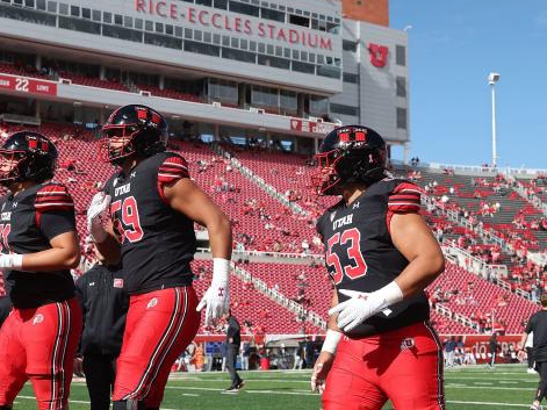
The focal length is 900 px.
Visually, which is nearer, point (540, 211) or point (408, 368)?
point (408, 368)

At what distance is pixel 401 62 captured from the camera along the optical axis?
62.2 meters

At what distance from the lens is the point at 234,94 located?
54286 mm

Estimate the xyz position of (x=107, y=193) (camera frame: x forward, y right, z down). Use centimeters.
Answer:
(566, -101, -7)

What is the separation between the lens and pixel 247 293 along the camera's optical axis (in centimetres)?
3716

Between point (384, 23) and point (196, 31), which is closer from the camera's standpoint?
point (196, 31)

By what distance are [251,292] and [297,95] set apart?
881 inches

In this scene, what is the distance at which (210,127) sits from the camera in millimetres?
53728

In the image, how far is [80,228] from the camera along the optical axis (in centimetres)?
3688

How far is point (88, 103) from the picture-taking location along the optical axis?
4887 cm

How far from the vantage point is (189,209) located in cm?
531

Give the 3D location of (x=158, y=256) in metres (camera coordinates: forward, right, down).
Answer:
(5.30, -0.66, 0.30)

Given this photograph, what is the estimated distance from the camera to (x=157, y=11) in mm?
51000

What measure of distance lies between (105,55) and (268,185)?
1104cm

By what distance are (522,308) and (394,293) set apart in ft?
127

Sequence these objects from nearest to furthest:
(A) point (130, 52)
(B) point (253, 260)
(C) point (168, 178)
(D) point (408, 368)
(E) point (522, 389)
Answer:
(D) point (408, 368) → (C) point (168, 178) → (E) point (522, 389) → (B) point (253, 260) → (A) point (130, 52)

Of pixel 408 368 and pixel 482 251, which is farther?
pixel 482 251

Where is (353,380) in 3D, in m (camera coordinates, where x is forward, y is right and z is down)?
(4.48, 0.40, 0.88)

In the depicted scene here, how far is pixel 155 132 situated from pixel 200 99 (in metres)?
48.7

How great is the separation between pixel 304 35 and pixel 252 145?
766cm

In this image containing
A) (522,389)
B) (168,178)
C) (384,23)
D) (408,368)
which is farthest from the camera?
(384,23)

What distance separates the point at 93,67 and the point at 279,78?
1060 centimetres

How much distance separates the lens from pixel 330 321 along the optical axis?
4.85 metres
